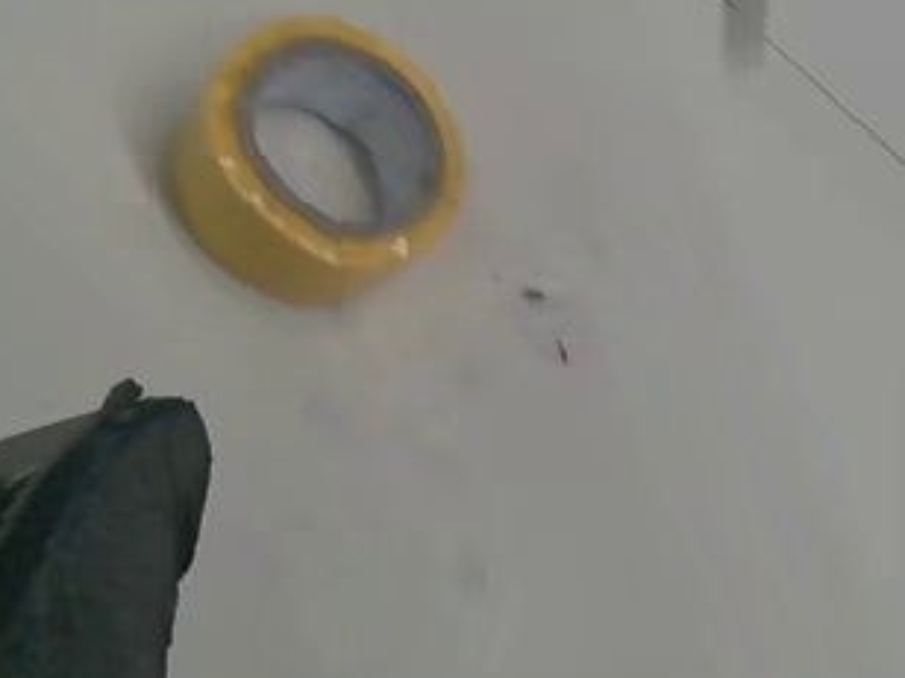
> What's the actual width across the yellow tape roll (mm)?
My estimate is 43 mm.
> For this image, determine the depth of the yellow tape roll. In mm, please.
It's 195 mm away.
